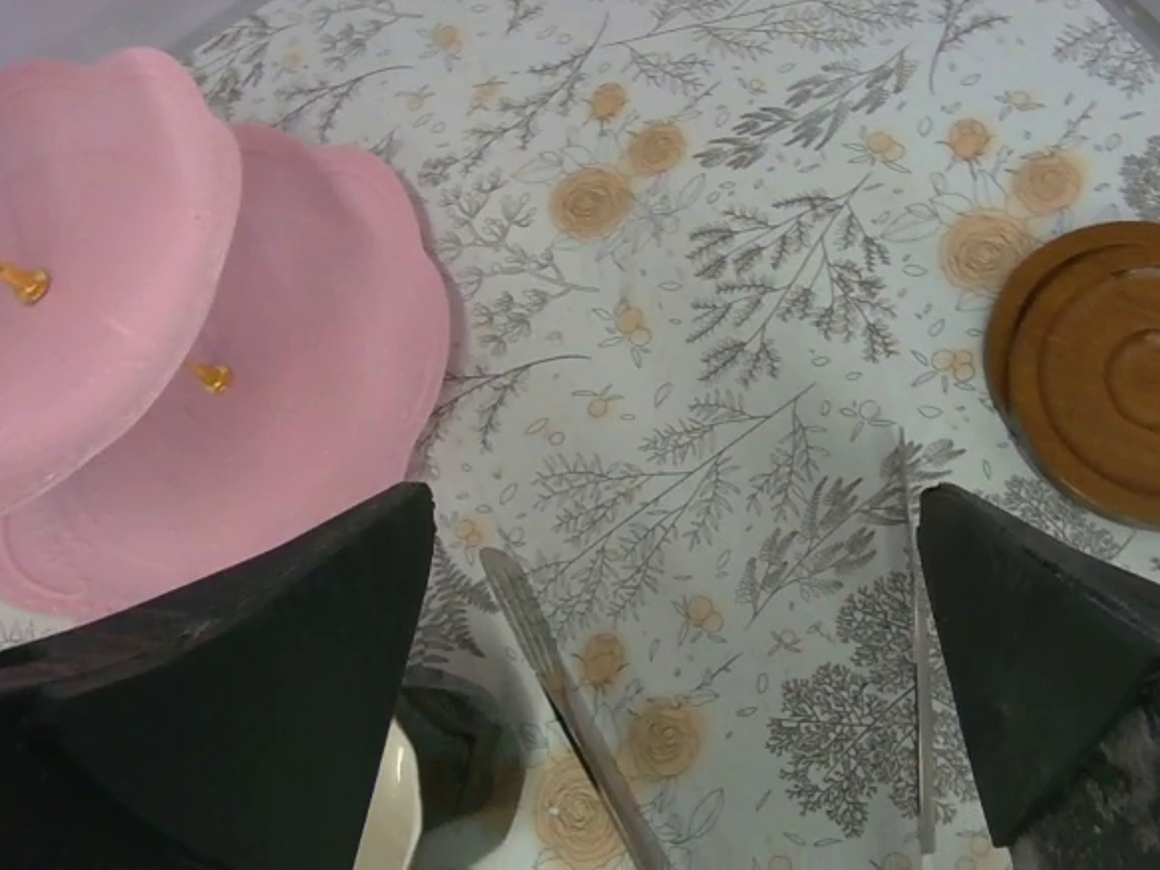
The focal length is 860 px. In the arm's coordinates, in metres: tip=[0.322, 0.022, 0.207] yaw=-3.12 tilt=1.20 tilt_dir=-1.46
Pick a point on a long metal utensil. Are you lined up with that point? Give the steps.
Long metal utensil: at (510, 582)
Spot straight below the gripper: (789, 605)
Error right in the picture ~ -0.117 m
Error up in the picture ~ 0.011 m
Picture right, in the arm's axes = (cos(yaw), sin(yaw)) = (cos(-3.12), sin(-3.12)) = (-1.000, -0.022)
Picture up, in the arm's axes = (-sin(yaw), cos(yaw)) = (0.022, -1.000)
Move = error right * picture right + error up * picture up = -0.117 * (-1.000, -0.022) + 0.011 * (0.022, -1.000) = (0.117, -0.008) m
Goal = tip + move = (0.322, 0.022) + (0.117, -0.008) = (0.439, 0.014) m
Length of the move = sqrt(0.117**2 + (-0.008)**2) = 0.117 m
Lined up (within 0.02 m)? 0.117 >= 0.02, so no
